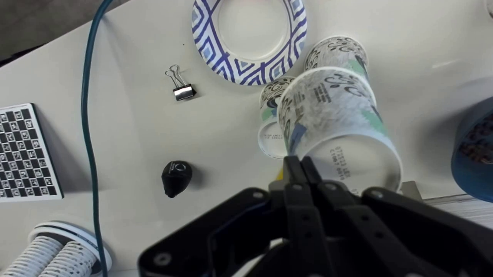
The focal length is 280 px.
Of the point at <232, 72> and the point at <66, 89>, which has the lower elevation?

The point at <66, 89>.

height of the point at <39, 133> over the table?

0.025 metres.

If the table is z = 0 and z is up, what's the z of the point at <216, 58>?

0.028 metres.

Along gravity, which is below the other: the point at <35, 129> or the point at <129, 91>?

The point at <129, 91>.

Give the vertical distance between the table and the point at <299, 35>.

0.036 metres.

